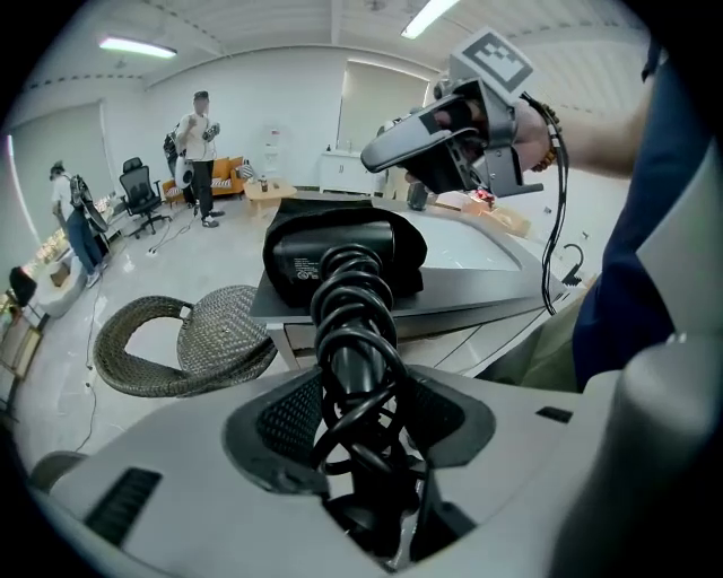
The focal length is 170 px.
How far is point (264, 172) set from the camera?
2.582 metres

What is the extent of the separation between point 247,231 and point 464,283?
2224 mm

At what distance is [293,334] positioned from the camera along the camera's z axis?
198 mm

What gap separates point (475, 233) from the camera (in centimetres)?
52.9

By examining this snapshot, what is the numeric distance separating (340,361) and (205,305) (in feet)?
2.533

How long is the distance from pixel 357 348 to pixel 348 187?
3355 mm

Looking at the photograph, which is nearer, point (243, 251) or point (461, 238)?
point (461, 238)

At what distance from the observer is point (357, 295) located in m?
0.113

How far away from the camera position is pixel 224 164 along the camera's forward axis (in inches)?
82.25

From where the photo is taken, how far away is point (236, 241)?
1626 mm

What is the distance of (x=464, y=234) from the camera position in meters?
0.502

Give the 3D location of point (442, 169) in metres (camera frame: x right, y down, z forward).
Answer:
(0.094, -0.130, 0.157)

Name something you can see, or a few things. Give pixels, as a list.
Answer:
- black hair dryer (339,260)

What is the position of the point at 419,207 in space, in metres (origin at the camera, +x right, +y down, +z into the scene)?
(0.208, -0.267, 0.529)

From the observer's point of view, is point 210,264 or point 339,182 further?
point 339,182

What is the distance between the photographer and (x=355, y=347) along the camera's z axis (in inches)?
4.00

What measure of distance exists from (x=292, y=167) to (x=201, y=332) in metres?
3.357

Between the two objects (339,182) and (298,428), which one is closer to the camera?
(298,428)
